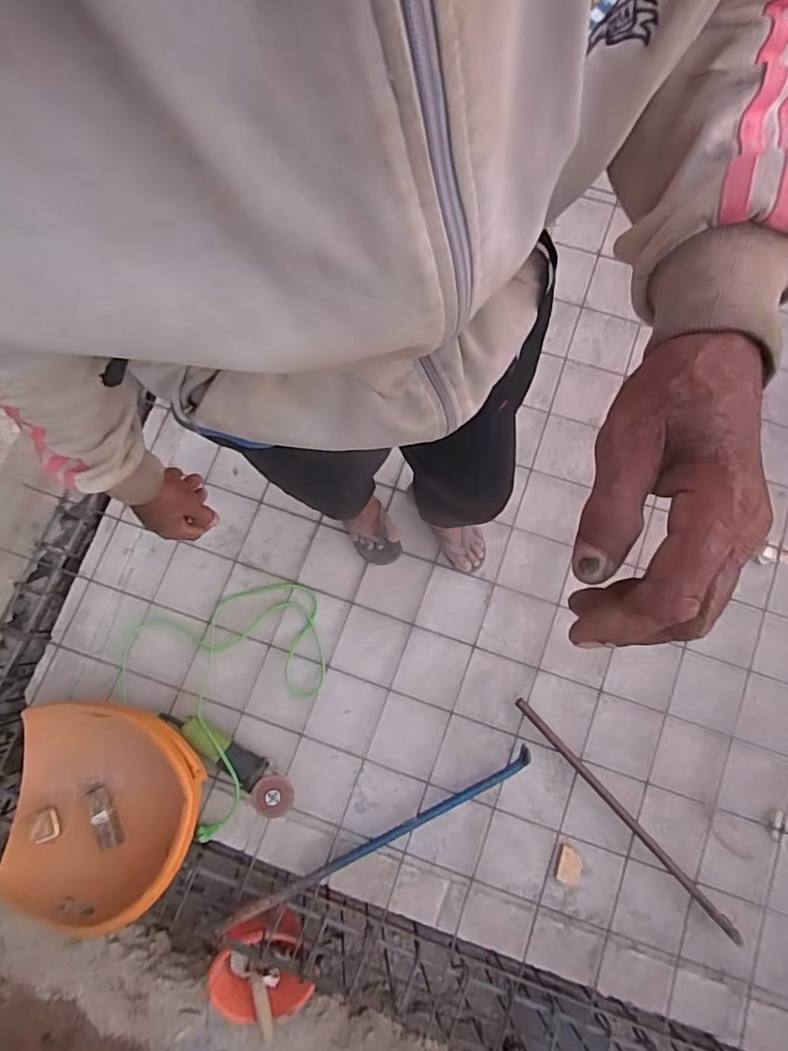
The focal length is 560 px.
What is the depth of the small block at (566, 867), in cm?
122.6
